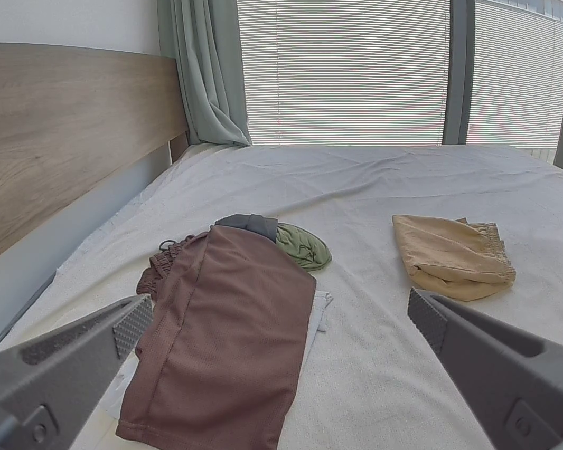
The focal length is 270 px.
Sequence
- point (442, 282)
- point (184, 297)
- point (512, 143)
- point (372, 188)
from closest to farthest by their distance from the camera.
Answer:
point (184, 297) → point (442, 282) → point (372, 188) → point (512, 143)

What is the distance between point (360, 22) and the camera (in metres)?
1.179

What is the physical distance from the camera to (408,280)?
20.45 inches

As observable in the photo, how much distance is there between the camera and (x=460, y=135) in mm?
1427

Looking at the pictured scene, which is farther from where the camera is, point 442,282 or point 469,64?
point 469,64

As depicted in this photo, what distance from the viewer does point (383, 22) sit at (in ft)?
3.886

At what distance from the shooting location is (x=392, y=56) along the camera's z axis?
128.1cm

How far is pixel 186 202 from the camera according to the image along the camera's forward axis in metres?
0.801

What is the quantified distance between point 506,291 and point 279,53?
1.375m

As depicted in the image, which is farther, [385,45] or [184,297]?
[385,45]

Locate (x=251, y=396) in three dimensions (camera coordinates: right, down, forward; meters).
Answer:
(-0.035, 0.213, 0.318)

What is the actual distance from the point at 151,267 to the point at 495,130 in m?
1.988

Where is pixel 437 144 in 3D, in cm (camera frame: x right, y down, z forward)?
(95.3, -44.8, 147.0)

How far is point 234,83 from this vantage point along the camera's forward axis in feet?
4.039

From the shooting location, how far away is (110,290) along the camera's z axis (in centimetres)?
47.3

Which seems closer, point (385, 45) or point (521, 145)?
point (385, 45)

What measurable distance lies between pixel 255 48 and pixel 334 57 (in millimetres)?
432

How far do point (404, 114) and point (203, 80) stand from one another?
1167 mm

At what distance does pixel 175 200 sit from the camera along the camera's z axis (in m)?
0.806

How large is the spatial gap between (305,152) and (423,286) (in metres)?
0.940

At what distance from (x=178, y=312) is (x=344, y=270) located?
325mm

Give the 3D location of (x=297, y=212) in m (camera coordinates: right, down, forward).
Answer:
(0.043, -0.033, 0.761)

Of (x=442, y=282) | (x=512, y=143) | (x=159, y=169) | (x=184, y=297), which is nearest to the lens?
(x=184, y=297)
